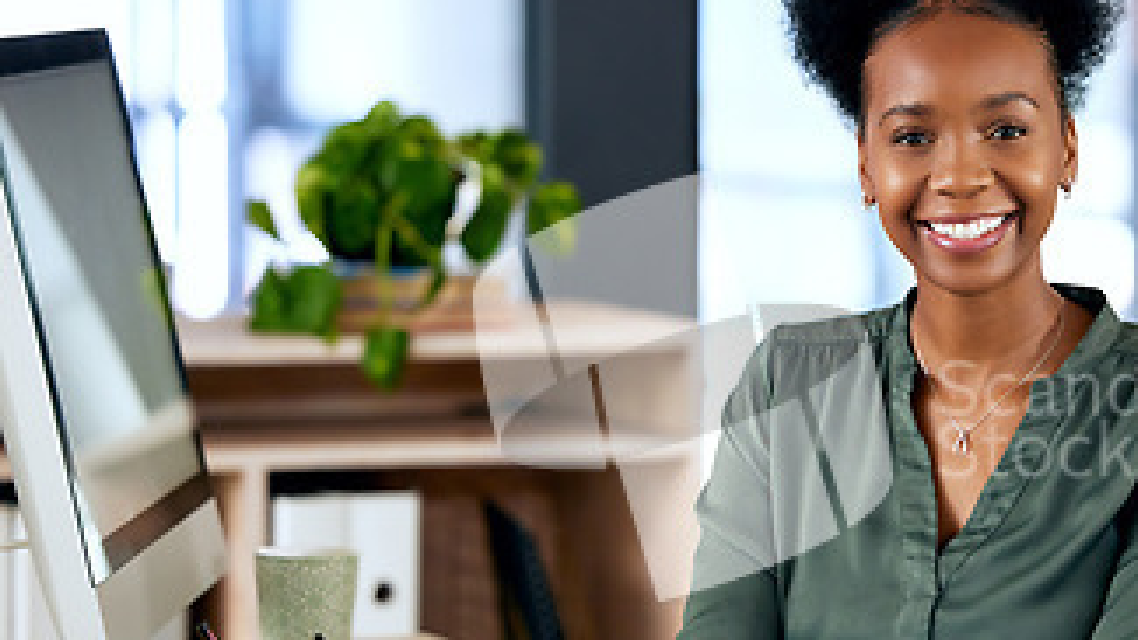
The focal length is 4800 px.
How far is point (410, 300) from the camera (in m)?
4.555
